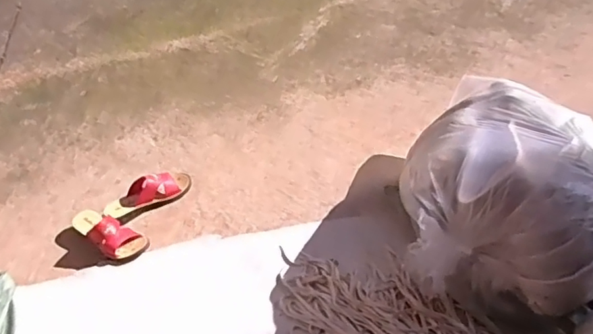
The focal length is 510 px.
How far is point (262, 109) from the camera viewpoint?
1652 mm

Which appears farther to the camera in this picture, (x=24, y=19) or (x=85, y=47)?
(x=24, y=19)

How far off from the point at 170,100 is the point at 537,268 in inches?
49.58

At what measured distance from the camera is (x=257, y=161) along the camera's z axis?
1.464 m

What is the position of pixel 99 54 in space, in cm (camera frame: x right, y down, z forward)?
(-78.4, -44.6, 204.4)

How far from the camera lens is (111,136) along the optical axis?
63.87 inches

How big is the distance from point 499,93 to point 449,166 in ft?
0.802

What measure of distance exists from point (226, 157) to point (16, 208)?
59.7 centimetres

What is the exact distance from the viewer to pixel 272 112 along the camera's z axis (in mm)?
1636

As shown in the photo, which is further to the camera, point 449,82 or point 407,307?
point 449,82

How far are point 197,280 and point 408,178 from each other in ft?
1.743

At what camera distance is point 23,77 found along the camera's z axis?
197.4 centimetres

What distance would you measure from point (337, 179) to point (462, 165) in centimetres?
44.2

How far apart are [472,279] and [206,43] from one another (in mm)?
1394

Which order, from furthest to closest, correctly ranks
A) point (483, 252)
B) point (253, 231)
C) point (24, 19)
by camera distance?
point (24, 19) → point (253, 231) → point (483, 252)

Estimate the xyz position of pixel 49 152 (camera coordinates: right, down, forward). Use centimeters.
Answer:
(-76.7, -4.4, 160.0)

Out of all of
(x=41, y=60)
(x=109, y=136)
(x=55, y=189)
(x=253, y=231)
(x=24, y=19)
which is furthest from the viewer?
(x=24, y=19)

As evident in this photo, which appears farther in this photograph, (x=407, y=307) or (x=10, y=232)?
(x=10, y=232)

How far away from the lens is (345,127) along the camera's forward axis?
1.556 metres

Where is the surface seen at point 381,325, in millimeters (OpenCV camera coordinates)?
(168, 314, 1021)

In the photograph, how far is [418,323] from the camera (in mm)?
989

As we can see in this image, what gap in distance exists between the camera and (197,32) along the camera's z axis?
6.824 ft

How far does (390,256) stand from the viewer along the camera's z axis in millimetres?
1150
